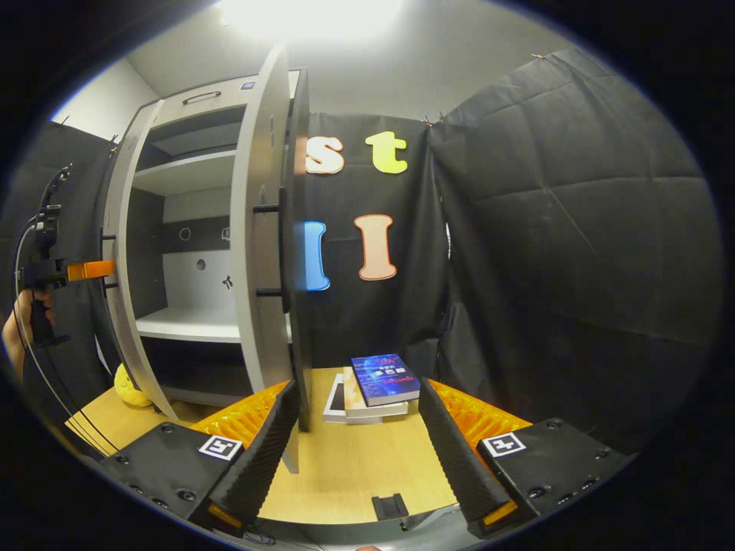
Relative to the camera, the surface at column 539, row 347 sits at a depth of 57.1 centimetres.
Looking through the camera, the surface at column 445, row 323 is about 107.8 centimetres away.
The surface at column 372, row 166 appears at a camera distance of 105.2 centimetres.
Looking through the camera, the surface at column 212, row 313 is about 62.0 centimetres away.
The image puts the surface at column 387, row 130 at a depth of 105.4 centimetres.
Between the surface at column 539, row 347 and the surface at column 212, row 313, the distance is 97.4 centimetres.
